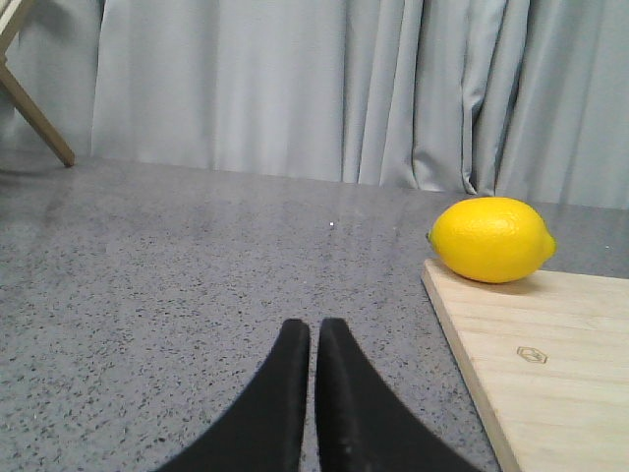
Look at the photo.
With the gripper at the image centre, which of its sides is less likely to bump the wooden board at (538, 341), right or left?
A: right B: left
B
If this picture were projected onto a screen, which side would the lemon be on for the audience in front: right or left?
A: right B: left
A
